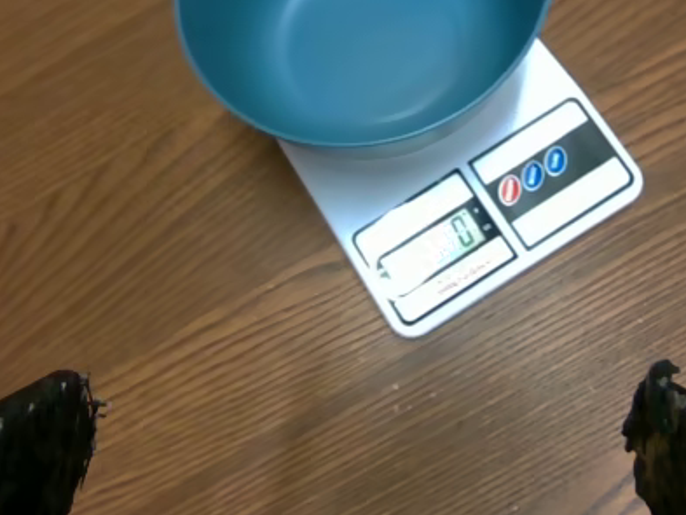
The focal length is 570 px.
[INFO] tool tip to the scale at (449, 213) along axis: 8 inches
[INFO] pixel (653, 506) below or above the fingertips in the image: Below
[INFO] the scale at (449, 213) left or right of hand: Right
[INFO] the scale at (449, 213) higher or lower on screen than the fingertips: Higher
